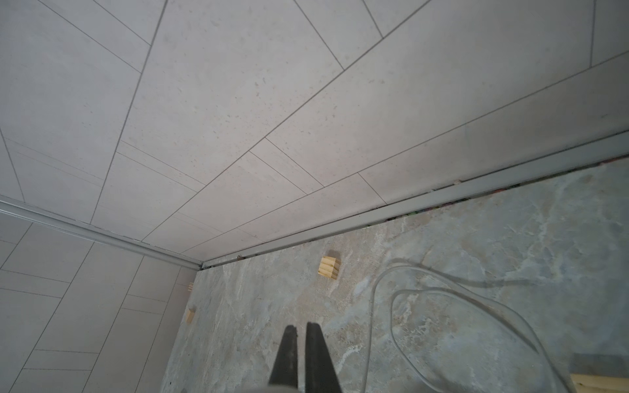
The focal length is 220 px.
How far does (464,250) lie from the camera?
246 millimetres

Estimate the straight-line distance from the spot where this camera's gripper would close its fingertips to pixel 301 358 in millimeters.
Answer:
293

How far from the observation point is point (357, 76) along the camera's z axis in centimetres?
20.5

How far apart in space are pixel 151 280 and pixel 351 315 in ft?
2.349

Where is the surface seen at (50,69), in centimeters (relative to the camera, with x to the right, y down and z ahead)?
(-27.1, -14.4, 23.8)

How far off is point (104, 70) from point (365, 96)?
27.0 centimetres

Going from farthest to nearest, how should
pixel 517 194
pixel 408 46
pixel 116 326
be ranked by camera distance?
pixel 116 326, pixel 517 194, pixel 408 46

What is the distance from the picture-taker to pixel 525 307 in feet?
0.643

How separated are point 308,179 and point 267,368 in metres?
0.308

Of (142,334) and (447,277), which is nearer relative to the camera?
(447,277)

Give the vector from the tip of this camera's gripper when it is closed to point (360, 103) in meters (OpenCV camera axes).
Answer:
(0.060, -0.154, 0.134)

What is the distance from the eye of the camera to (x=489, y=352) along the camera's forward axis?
20.1 cm

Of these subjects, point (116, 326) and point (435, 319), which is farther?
point (116, 326)

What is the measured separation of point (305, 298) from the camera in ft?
1.253

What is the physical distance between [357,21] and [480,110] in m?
0.146

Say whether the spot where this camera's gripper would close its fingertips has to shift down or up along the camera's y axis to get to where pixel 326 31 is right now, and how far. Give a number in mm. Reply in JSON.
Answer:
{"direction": "up", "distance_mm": 187}

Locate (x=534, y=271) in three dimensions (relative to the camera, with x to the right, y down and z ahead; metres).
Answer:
(0.212, 0.051, 0.201)

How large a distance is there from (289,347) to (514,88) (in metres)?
0.268

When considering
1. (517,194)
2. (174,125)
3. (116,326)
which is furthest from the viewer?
(116,326)

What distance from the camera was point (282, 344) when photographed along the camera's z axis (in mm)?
81

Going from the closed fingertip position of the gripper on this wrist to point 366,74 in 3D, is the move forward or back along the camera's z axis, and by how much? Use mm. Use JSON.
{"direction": "forward", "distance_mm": 108}

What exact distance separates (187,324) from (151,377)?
19.2 cm

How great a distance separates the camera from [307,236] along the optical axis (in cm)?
46.0

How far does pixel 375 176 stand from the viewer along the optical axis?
0.315 metres

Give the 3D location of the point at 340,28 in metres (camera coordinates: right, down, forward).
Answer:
(0.030, -0.136, 0.176)

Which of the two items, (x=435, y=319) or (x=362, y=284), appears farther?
(x=362, y=284)

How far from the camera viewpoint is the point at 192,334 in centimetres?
62.3
